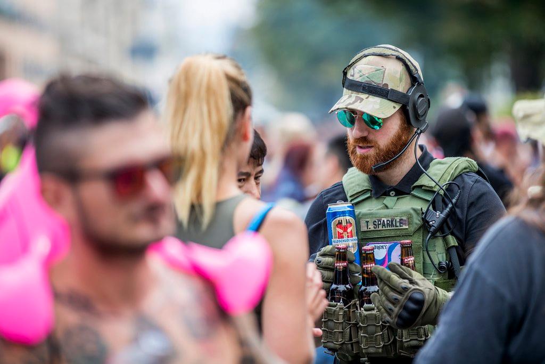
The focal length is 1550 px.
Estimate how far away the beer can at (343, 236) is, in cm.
753.9
